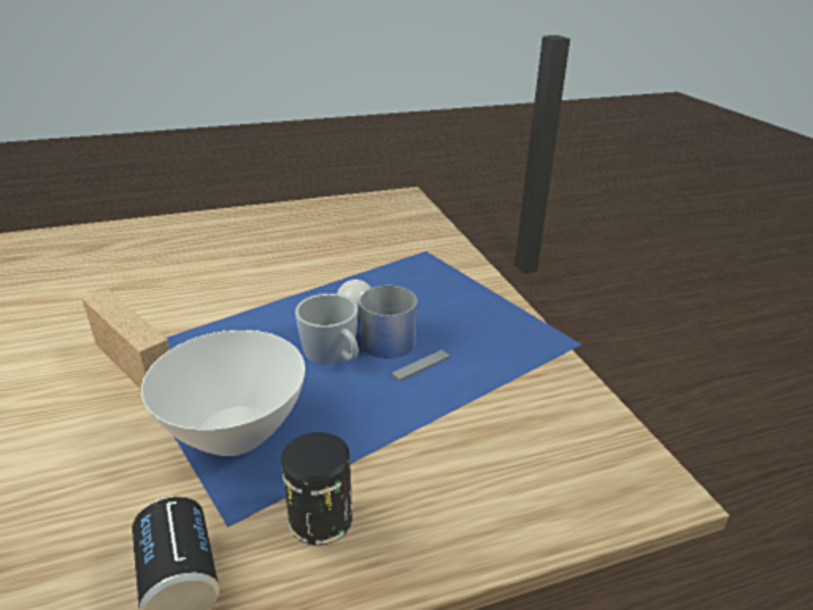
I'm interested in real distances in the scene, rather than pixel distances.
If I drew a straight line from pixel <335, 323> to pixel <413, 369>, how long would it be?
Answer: 163 millimeters
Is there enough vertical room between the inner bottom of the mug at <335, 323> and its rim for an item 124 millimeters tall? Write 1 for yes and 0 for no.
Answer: 0
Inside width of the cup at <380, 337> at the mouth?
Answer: 89 millimeters
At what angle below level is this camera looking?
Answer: 32°
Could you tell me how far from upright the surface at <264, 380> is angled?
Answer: 34°
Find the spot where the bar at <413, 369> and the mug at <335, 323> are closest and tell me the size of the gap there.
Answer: 59 millimeters
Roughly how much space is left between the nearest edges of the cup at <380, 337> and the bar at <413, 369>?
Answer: 30 millimeters
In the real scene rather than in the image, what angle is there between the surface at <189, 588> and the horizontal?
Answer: 89°
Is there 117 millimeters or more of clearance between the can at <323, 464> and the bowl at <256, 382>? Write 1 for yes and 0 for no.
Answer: 0
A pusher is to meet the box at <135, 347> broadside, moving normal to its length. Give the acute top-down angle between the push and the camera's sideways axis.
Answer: 46°
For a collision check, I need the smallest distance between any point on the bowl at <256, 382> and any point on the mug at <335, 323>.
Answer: 75 millimeters
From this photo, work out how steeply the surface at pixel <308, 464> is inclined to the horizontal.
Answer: 0°
